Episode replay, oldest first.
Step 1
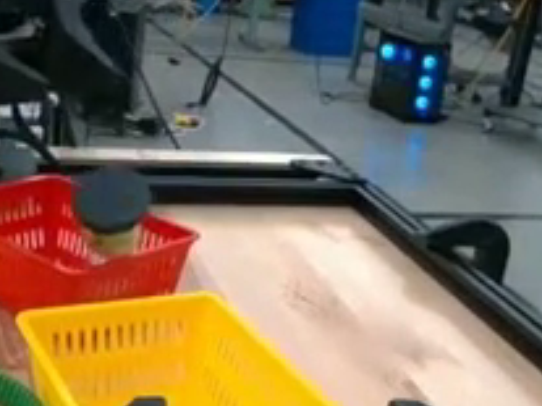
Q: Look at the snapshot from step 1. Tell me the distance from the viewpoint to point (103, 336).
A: approximately 43.9 centimeters
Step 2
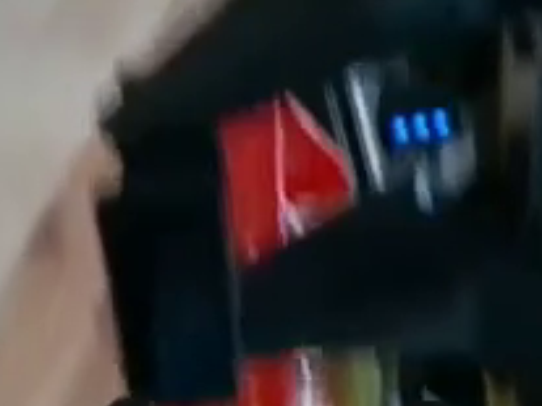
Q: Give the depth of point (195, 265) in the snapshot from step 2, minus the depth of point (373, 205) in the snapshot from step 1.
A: -70.2 centimeters
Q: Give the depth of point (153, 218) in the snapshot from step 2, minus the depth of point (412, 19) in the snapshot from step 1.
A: -430.9 centimeters
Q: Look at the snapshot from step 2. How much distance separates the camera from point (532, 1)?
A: approximately 13.1 centimeters
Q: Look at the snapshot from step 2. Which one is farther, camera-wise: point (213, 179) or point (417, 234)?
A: point (417, 234)
